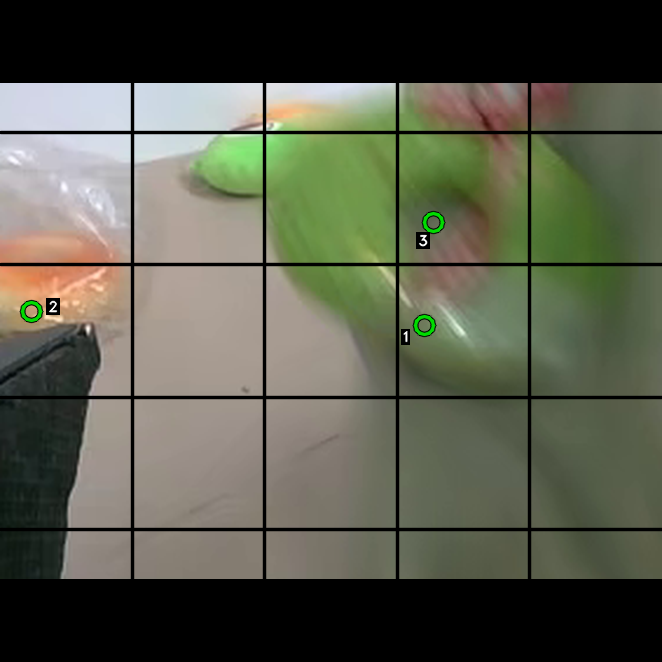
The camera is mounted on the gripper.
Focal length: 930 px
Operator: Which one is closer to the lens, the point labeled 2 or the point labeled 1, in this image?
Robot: point labeled 1
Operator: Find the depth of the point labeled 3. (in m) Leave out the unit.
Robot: 0.191
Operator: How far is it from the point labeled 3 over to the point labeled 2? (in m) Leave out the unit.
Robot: 0.353
